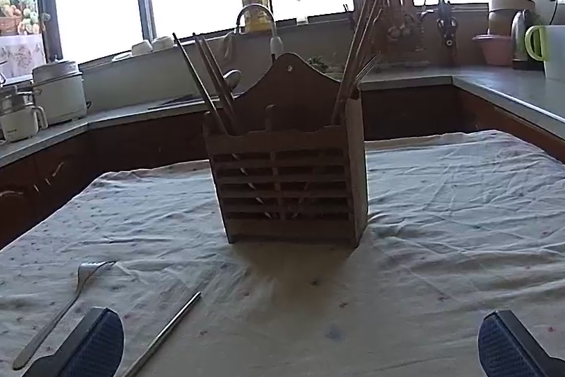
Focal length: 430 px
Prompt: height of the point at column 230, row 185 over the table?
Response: 0.06 metres

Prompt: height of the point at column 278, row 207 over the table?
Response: 0.04 metres

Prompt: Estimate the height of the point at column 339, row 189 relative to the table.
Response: 0.06 metres

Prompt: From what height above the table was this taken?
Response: 0.19 metres

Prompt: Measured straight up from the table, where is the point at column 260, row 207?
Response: 0.04 metres

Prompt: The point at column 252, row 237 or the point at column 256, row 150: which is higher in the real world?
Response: The point at column 256, row 150

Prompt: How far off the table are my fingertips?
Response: 0.11 metres

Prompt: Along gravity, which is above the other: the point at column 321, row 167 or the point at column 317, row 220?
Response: The point at column 321, row 167

